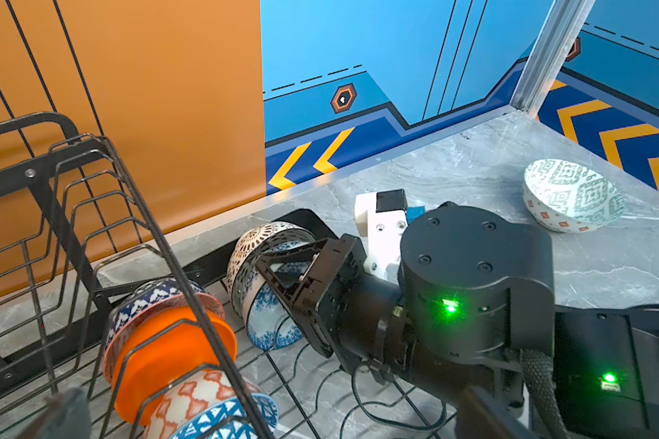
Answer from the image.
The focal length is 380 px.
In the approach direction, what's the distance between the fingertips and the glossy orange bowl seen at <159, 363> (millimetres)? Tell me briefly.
158 mm in the pointing direction.
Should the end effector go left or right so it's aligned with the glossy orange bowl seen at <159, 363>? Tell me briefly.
Left.
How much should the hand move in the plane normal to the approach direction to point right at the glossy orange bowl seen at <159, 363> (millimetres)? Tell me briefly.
Move 92 mm left and 166 mm down.
